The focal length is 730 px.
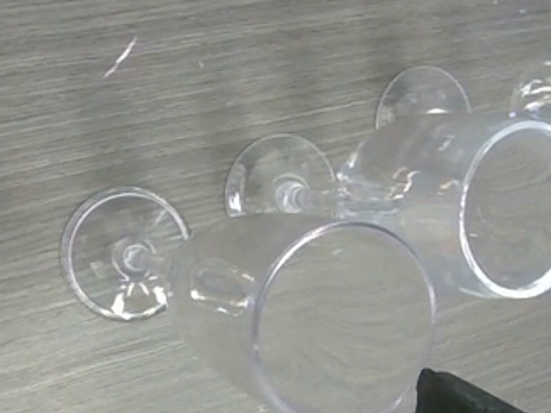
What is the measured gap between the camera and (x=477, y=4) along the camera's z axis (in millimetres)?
461

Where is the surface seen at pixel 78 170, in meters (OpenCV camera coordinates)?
(-0.097, -0.018, 0.357)

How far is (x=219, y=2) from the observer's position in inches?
15.27

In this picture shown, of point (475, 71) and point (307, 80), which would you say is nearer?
point (307, 80)

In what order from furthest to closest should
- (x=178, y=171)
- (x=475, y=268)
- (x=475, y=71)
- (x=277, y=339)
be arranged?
(x=475, y=71), (x=178, y=171), (x=475, y=268), (x=277, y=339)

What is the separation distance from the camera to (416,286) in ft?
0.628

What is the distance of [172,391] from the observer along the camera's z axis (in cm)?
38.2

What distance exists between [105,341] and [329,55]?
0.647 feet

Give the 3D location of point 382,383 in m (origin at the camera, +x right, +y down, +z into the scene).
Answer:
(0.027, 0.046, 0.187)

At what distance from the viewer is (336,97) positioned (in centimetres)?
42.0

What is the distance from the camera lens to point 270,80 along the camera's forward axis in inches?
15.81

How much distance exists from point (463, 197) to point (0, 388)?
0.781ft

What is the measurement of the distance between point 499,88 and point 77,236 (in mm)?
273

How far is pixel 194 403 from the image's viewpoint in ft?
1.272

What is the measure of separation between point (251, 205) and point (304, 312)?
0.223 meters

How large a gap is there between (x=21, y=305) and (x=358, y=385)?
0.217 m

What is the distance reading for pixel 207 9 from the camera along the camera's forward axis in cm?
38.5

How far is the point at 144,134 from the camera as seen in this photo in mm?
372

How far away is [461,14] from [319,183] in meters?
0.138

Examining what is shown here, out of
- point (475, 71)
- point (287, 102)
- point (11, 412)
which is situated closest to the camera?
point (11, 412)

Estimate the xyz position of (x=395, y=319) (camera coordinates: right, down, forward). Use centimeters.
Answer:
(3.0, 2.9, 18.9)

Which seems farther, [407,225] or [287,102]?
[287,102]

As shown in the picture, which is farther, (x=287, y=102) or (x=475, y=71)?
(x=475, y=71)
